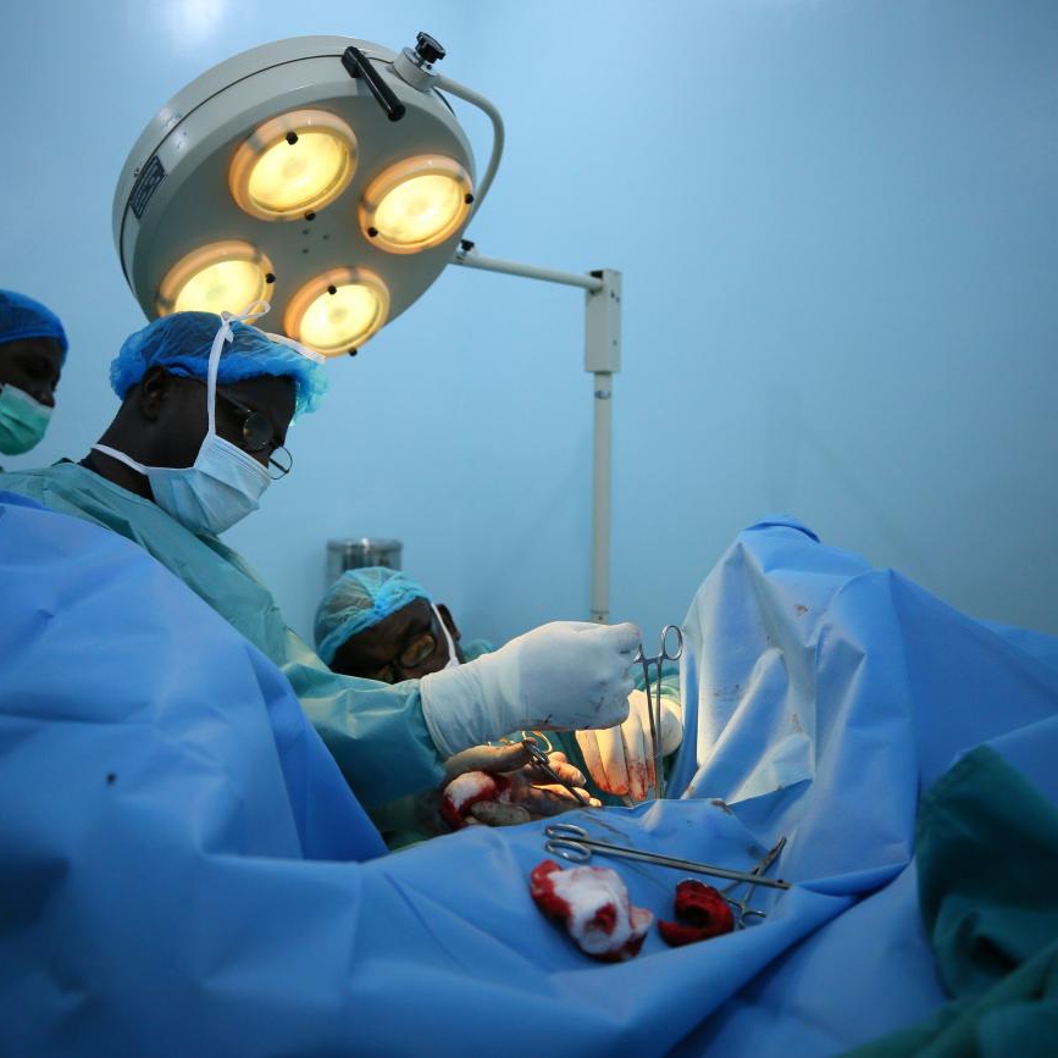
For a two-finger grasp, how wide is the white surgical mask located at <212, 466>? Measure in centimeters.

20.1

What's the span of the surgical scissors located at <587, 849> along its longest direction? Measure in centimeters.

19.6

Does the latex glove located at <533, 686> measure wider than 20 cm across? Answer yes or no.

no

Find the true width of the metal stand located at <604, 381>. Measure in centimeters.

5.1

